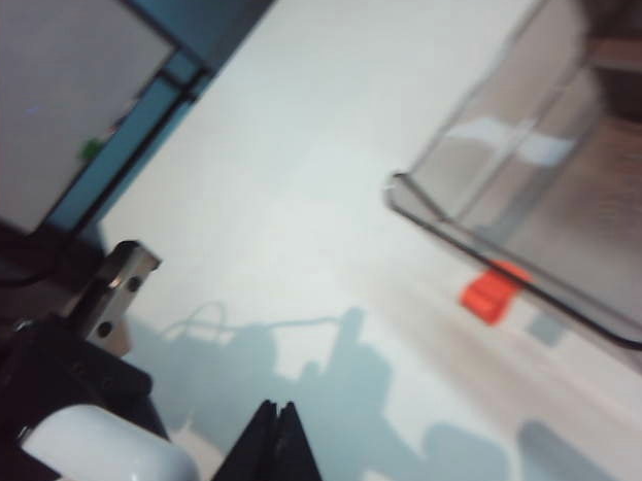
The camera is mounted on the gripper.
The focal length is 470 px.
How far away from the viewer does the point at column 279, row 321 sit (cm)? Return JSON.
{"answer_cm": 36.9}
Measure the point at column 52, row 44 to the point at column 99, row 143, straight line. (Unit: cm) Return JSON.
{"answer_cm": 48.1}
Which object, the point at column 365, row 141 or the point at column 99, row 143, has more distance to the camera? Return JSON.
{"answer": "point at column 99, row 143"}
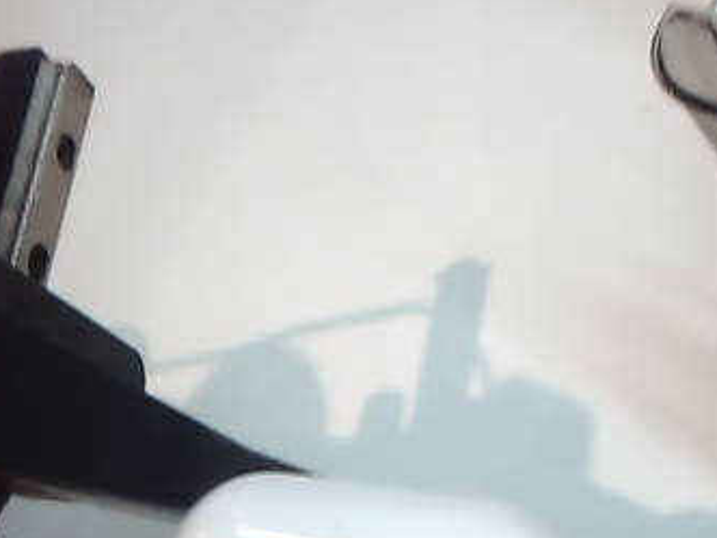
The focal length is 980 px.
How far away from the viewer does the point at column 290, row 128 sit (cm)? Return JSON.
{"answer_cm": 41.3}
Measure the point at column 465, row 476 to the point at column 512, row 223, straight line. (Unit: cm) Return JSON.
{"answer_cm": 8.5}
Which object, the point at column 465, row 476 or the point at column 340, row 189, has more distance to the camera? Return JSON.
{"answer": "point at column 340, row 189"}
